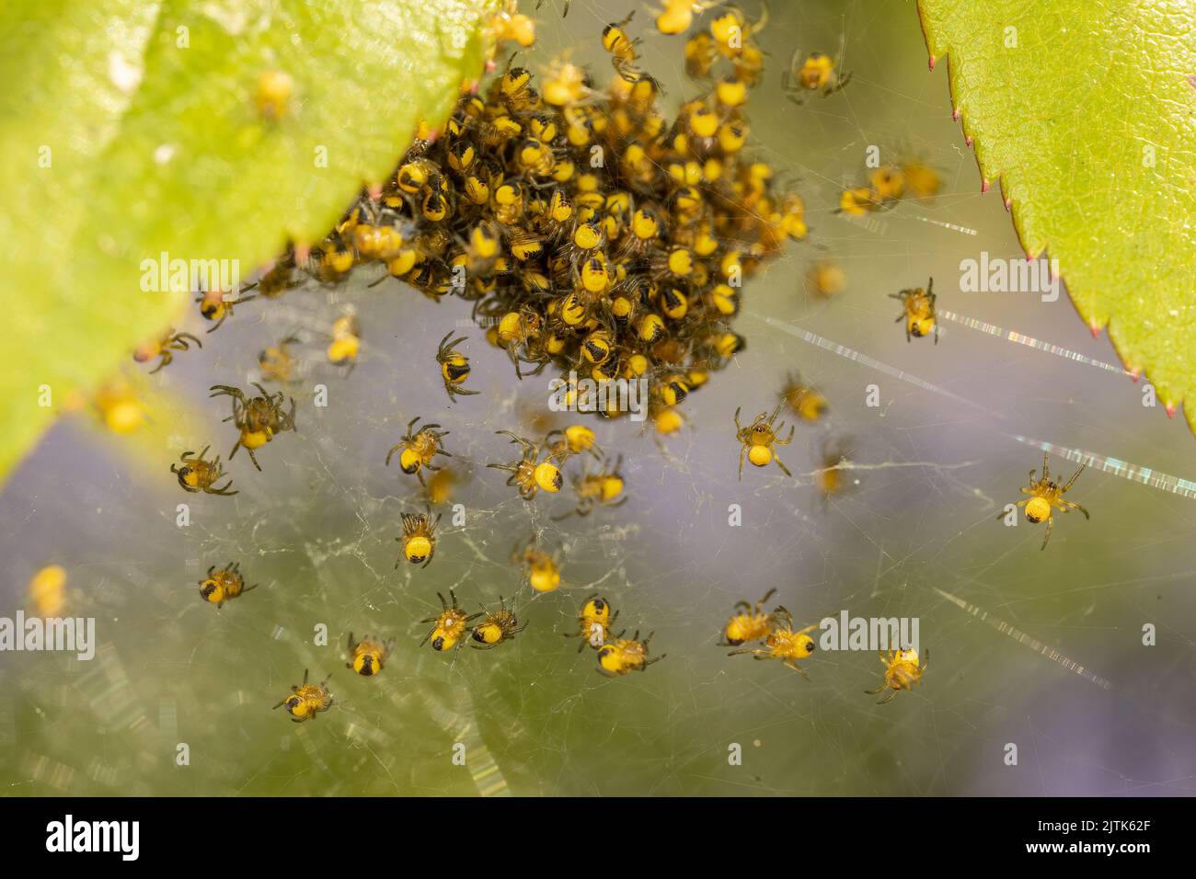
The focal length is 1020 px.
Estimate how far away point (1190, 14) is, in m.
0.03
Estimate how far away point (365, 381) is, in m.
0.04
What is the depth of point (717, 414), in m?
0.04
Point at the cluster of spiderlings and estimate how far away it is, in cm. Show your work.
Pixel: (589, 218)
Edges: (273, 285), (794, 194)
Size in the image = √((794 − 273)² + (285 − 194)²) = 529 px
Real size ≈ 1.8 cm
Distance from the camera = focal length × real size ÷ size in the image = 1020 × 1.8 ÷ 529 = 3.5 cm
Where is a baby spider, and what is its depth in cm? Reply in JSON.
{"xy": [1048, 499], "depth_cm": 3.7}
